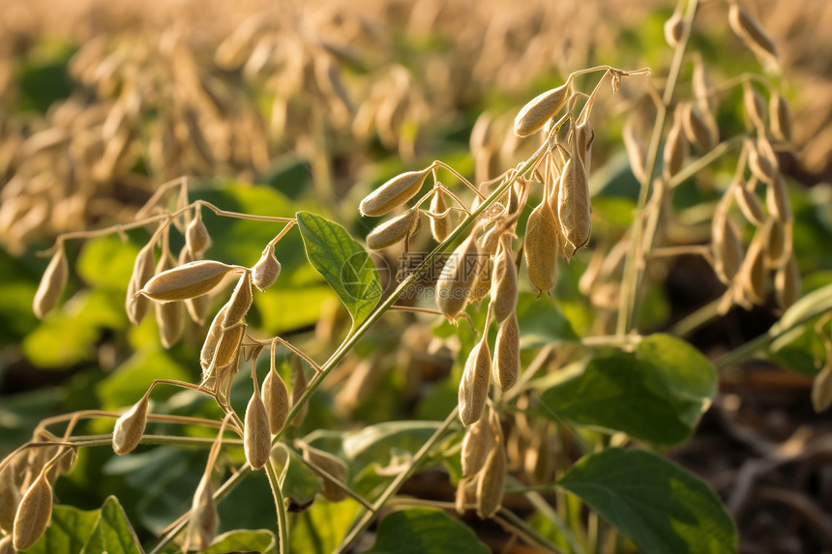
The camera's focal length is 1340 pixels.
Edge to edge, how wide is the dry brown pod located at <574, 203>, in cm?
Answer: 1.1 cm
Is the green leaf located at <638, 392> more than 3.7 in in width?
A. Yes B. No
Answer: B. No
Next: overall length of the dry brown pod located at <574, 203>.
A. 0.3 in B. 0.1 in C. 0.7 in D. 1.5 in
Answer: D. 1.5 in
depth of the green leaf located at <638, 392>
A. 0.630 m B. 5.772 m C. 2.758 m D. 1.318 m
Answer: A. 0.630 m
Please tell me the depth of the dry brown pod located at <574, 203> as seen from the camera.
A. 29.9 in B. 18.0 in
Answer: B. 18.0 in
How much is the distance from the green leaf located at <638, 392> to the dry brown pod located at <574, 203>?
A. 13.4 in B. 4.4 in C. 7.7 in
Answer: C. 7.7 in
